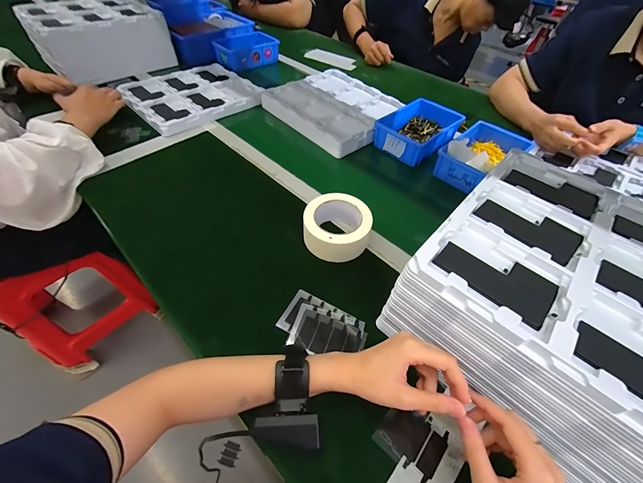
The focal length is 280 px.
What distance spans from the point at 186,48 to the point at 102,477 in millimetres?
1073

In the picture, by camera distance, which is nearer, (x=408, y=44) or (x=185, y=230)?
(x=185, y=230)

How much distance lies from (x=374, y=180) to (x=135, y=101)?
657mm

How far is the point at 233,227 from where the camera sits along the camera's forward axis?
1.610ft

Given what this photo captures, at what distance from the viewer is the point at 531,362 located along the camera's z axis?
0.241 m

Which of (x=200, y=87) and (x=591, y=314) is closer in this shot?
(x=591, y=314)

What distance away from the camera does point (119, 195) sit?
1.807 ft

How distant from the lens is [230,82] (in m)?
0.823

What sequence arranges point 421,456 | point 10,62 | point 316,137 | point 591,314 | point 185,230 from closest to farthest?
point 591,314 → point 421,456 → point 185,230 → point 316,137 → point 10,62

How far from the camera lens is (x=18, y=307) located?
2.551ft

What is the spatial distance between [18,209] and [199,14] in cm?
94.4

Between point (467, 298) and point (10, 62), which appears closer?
point (467, 298)

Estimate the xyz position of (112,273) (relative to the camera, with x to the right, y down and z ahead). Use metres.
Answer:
(-0.679, 0.102, 0.908)

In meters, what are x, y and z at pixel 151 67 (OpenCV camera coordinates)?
(-0.582, -0.594, 0.958)

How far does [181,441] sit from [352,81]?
1.277 metres

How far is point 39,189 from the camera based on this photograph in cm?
50.8

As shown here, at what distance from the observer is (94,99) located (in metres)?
0.645

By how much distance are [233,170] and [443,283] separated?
0.467 meters

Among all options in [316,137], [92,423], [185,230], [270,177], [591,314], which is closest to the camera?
[92,423]

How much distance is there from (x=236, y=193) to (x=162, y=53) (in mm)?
772

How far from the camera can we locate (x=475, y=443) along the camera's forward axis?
24.2cm

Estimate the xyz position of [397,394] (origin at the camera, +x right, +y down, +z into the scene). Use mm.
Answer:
(71, 143, 263)

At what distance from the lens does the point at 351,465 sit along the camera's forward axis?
0.291 meters
